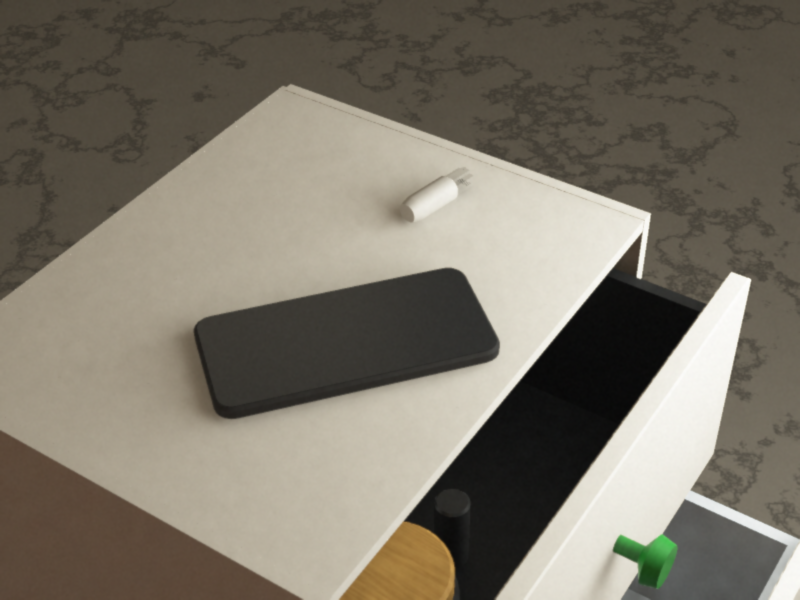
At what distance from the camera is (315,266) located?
72.3 cm

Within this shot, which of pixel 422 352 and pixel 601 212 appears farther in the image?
pixel 601 212

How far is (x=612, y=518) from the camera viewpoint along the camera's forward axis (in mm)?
652

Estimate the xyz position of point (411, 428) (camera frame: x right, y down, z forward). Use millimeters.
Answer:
(5, 61, 633)

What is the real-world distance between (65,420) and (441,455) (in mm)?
182

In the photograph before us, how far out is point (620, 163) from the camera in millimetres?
1853

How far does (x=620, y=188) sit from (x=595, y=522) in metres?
1.229

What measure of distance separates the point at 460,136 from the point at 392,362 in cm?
128.3

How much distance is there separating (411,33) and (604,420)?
1.382 metres

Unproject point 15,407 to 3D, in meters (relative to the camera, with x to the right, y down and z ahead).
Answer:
(-0.187, 0.052, 0.646)

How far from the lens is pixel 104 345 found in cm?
67.8

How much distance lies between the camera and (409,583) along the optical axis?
0.633 meters

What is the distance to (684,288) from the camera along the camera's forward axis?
1.653 meters

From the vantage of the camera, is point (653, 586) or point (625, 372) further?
point (625, 372)

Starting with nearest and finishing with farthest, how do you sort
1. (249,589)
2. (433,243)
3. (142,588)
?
(249,589) < (142,588) < (433,243)

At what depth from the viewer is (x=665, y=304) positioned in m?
0.758

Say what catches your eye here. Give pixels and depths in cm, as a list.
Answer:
- plug (436, 195): 74.9 cm
- phone (343, 342): 66.6 cm

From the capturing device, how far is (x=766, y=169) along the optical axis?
6.030 ft
